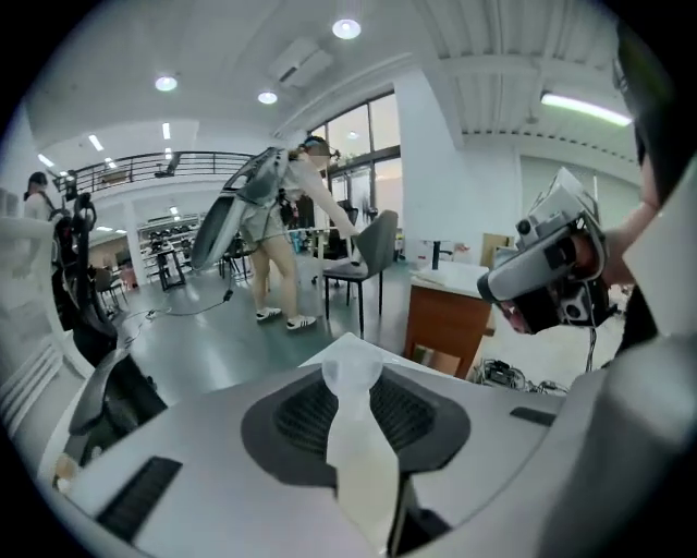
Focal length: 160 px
Which one is less deep in the scene, the spot at pixel (404, 160) or the spot at pixel (439, 265)? spot at pixel (439, 265)
What's the range from the camera to the spot at pixel (442, 351)? [metres] Digits only. 0.81
Range to the spot at pixel (282, 349)? [metres] Digits only. 1.04
Measure the spot at pixel (439, 265) to the spot at pixel (442, 351), straight line. [metres] Digits only. 0.58
In this picture, how far from the camera is the spot at pixel (221, 315)? [metres] Digits only. 1.44
Give the depth of the spot at pixel (350, 219) relative to the camera. [metres] Digits only. 2.20
What is the depth value of the spot at pixel (454, 148)? [metres] Digits only. 2.37
